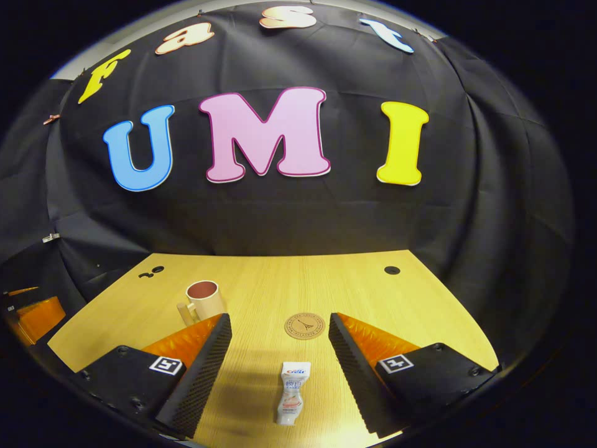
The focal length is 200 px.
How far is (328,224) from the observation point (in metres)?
0.650

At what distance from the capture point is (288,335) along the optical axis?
36.0 cm

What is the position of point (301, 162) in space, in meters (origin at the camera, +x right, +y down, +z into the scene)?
(0.012, -0.192, 0.534)

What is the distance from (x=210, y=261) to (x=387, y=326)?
0.635 meters

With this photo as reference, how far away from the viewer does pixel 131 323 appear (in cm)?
32.5

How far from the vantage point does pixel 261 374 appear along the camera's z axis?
0.836 ft

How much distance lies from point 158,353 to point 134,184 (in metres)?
0.679

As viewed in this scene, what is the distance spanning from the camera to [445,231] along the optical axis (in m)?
0.644

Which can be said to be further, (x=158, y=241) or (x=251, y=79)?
(x=158, y=241)

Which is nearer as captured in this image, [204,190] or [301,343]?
[301,343]

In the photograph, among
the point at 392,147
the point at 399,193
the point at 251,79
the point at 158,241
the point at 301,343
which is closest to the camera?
the point at 301,343

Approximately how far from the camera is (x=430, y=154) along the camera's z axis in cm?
51.5

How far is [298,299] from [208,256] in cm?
43.5

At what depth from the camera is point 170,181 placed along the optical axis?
0.526 meters

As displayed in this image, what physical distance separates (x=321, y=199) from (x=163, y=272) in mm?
625

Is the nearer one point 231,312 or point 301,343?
point 301,343

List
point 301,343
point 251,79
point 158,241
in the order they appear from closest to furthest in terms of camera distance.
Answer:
1. point 301,343
2. point 251,79
3. point 158,241

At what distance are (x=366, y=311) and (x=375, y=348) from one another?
1.280ft

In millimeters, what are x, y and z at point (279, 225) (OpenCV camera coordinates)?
(-61, 6, 646)

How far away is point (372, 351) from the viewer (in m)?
0.084

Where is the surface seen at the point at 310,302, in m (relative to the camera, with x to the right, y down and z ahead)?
(0.033, 0.224, 0.476)

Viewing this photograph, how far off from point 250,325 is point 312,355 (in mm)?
162

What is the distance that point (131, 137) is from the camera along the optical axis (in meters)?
0.418
